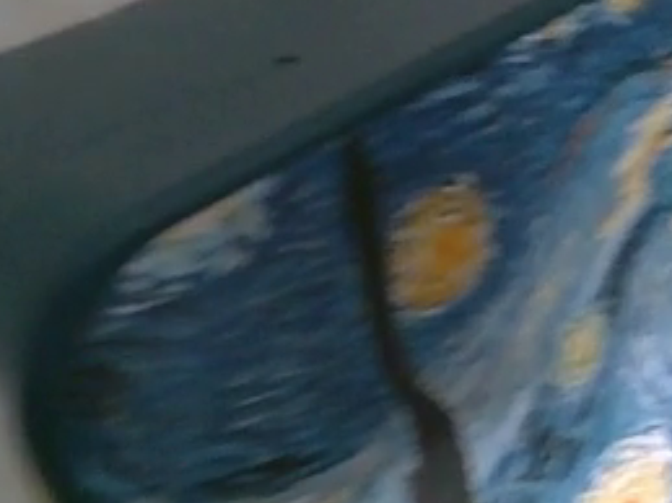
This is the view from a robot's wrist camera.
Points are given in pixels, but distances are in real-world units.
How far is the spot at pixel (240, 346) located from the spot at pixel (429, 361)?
0.023 metres
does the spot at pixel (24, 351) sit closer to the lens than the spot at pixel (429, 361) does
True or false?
true
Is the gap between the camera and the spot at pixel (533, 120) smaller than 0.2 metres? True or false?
true
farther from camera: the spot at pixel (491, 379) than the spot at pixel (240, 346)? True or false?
true
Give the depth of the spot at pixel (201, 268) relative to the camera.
0.083 metres
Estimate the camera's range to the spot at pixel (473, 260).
0.102 metres
